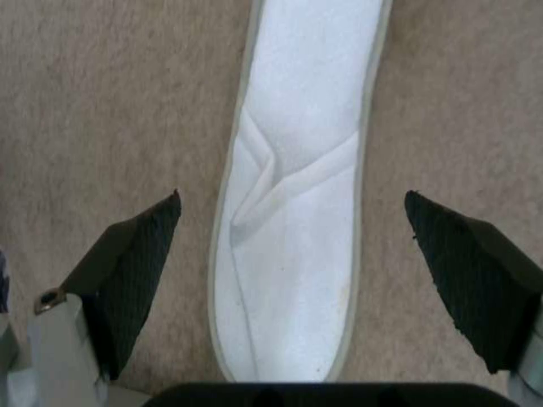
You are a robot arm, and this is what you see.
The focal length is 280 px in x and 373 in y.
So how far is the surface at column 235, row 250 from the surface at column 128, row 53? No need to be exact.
0.14 metres.
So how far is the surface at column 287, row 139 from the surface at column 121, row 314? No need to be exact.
0.13 metres.
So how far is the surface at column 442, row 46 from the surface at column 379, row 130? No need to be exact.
0.05 metres.
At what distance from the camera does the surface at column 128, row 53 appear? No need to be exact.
0.20 metres.
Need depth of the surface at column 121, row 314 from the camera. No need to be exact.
0.08 metres.
